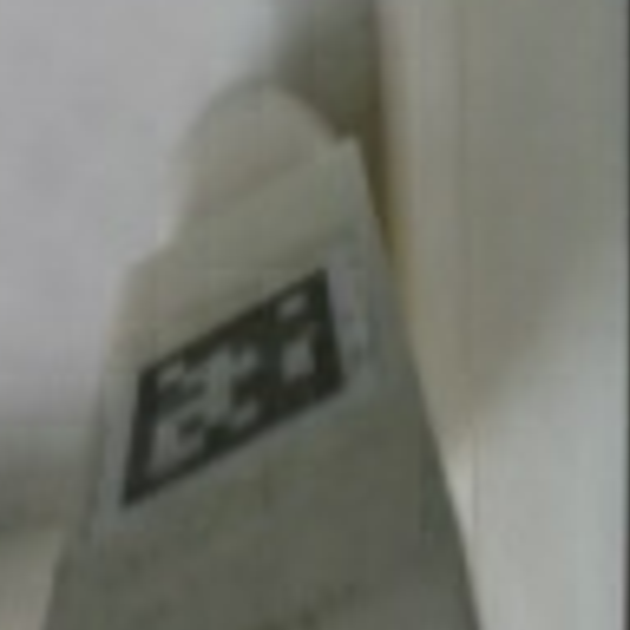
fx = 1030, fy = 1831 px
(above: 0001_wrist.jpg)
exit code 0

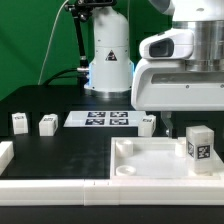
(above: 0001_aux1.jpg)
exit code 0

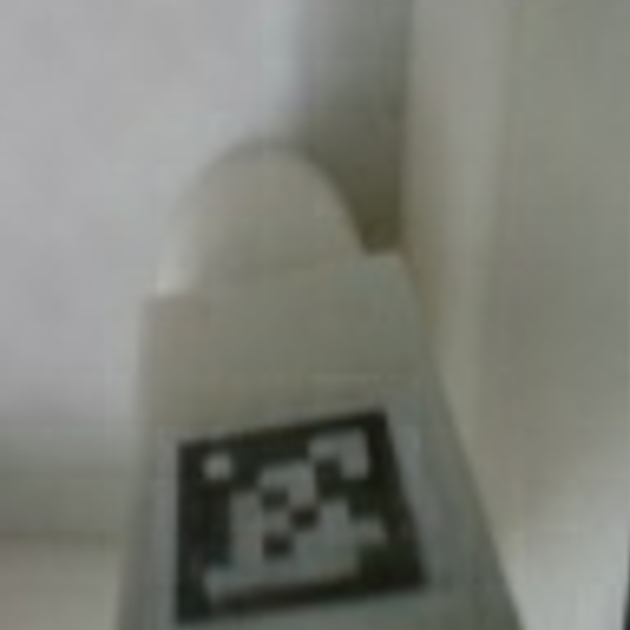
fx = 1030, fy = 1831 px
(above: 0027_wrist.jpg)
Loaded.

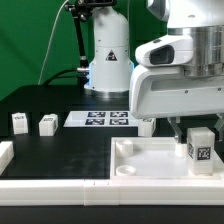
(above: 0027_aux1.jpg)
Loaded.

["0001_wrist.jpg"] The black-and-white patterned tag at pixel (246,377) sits 10 centimeters from the camera.
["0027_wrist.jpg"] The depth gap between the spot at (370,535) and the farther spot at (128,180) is 5 centimeters.
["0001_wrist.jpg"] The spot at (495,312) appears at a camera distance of 14 centimeters.
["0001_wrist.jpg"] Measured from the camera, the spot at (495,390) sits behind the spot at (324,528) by 6 centimeters.
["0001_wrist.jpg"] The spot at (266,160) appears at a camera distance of 14 centimeters.
